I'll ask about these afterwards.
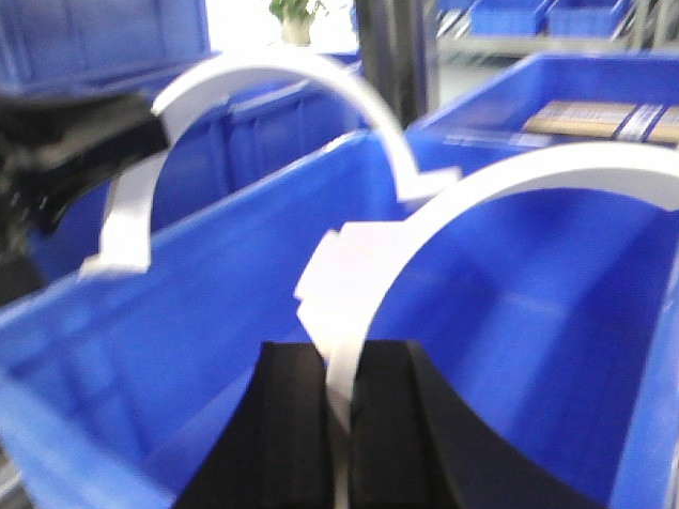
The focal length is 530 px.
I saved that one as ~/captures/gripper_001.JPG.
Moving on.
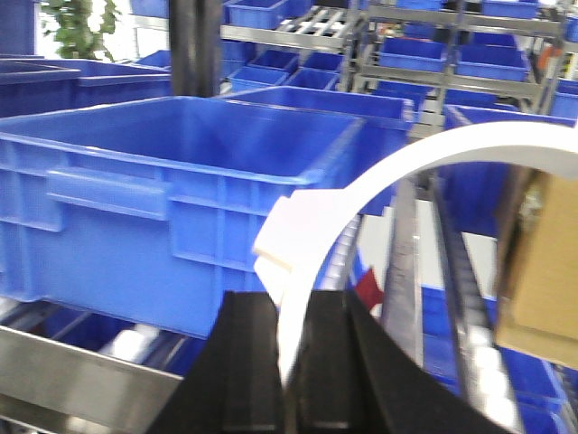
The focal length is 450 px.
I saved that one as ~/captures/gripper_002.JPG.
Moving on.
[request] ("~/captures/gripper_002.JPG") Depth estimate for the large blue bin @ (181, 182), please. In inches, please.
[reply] The large blue bin @ (181, 182) lies at roughly 14 inches from the camera.
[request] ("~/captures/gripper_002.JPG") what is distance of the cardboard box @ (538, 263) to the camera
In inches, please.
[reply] The cardboard box @ (538, 263) sits 17 inches from the camera.
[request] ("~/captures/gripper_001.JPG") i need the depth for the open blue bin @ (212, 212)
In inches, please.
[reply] The camera sees the open blue bin @ (212, 212) at a depth of 16 inches.
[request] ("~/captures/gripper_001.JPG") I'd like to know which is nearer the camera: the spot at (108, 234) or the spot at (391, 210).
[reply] Measured from the camera, the closer of the spot at (108, 234) and the spot at (391, 210) is the spot at (108, 234).
